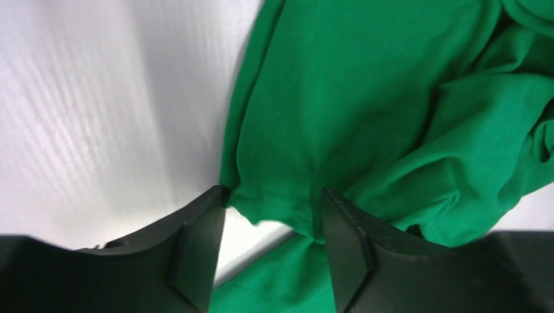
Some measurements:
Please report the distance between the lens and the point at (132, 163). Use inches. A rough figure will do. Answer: 5
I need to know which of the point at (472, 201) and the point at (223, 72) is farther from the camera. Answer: point at (472, 201)
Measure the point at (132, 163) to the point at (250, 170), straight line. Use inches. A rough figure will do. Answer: 2
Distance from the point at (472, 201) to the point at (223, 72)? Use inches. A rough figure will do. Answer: 5
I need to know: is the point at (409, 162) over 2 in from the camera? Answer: Yes.
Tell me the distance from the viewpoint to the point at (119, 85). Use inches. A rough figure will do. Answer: 4
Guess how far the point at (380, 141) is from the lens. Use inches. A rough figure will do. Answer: 6
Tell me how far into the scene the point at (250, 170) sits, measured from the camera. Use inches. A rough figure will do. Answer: 6
